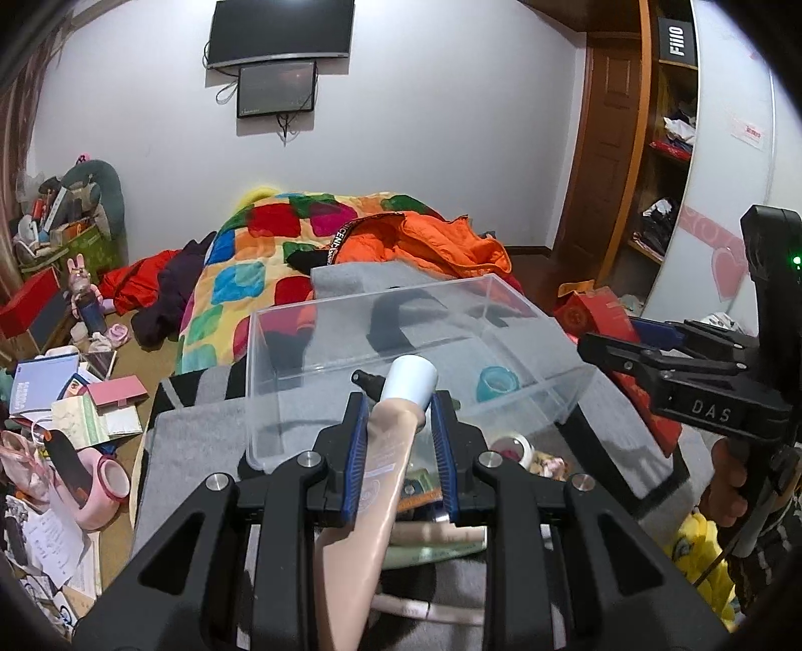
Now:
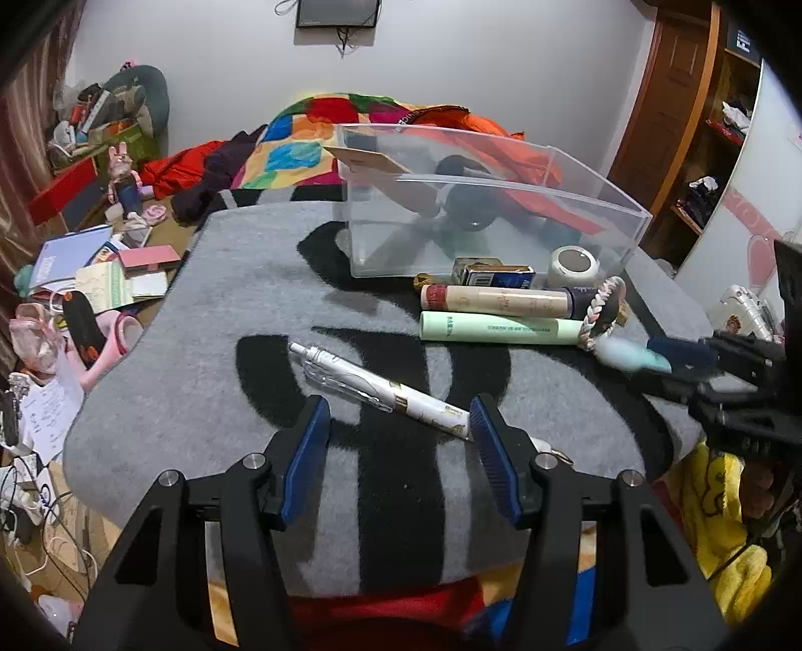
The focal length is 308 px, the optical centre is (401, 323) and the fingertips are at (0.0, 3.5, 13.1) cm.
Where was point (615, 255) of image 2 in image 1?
[561, 402]
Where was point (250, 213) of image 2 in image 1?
[191, 417]
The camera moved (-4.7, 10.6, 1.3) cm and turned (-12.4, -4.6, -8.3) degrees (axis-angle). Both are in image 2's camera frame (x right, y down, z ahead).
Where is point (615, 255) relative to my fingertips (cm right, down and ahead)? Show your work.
Same point in image 1: (561, 402)
Lens distortion: too large to triangulate
Depth by eye ≈ 22.9 cm
Right of the camera ≈ 19.7 cm
Down from the camera ≈ -6.2 cm
From the fingertips = (right, down, depth) − fingertips = (19.7, -6.2, 22.9) − (0.0, 3.5, 13.1) = (19.7, -9.7, 9.8) cm
Between the fingers? no
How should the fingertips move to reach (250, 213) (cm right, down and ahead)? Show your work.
Same point in image 1: (191, 417)
Lens distortion: too large to triangulate
Depth by eye ≈ 24.2 cm
Right of the camera ≈ -13.6 cm
Down from the camera ≈ -9.9 cm
From the fingertips = (right, down, depth) − fingertips = (-13.6, -9.9, 24.2) − (0.0, 3.5, 13.1) = (-13.6, -13.4, 11.1) cm
Between the fingers? no
